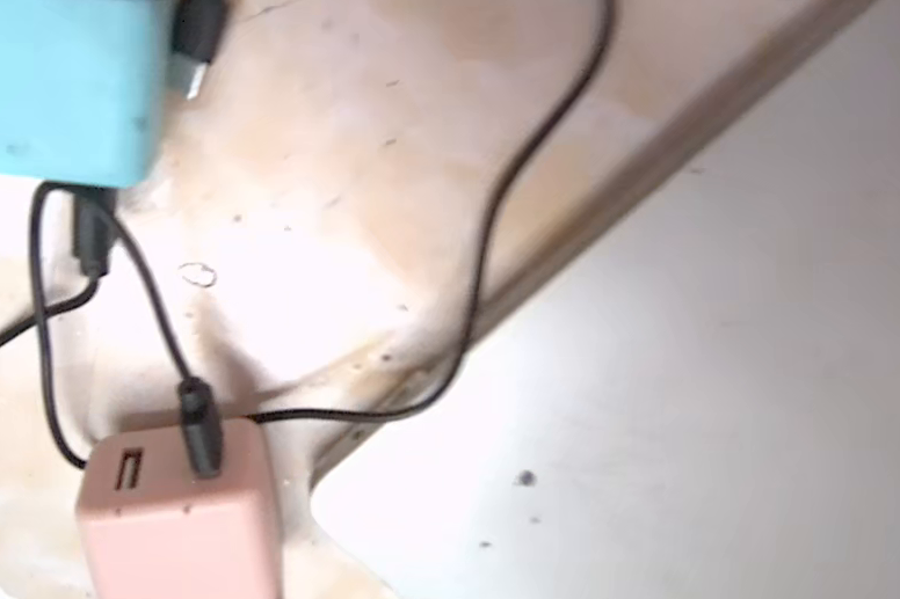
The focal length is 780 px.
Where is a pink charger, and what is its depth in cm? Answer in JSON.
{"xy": [182, 547], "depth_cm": 16.4}
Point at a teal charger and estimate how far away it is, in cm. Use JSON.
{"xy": [31, 42], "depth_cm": 13.2}
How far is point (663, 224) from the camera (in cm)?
16.9
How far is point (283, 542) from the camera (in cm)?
20.6
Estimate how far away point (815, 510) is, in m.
0.20
